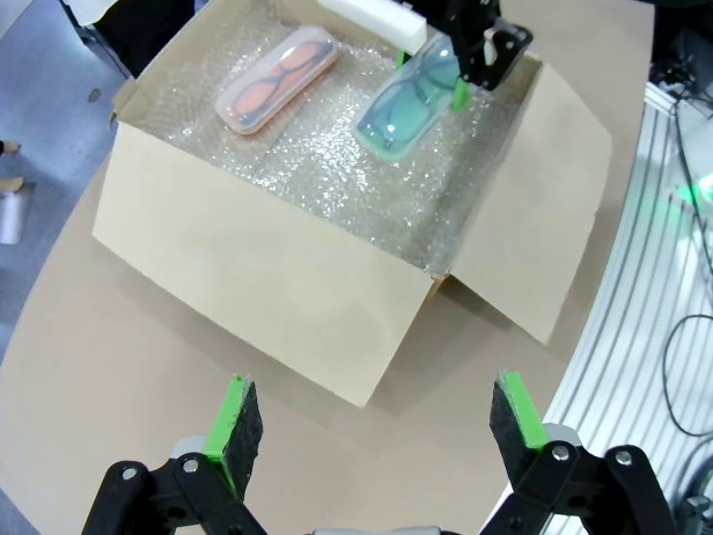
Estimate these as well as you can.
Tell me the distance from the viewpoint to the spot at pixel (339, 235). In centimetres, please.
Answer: 31.7cm.
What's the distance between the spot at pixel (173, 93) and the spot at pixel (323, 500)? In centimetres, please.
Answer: 45.7cm.
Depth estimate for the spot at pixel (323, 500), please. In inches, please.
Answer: 14.3in.
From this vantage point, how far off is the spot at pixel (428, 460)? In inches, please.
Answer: 14.5in.
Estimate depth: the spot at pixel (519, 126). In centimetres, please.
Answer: 32.8cm.
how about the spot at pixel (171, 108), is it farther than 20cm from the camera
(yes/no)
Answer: Yes.
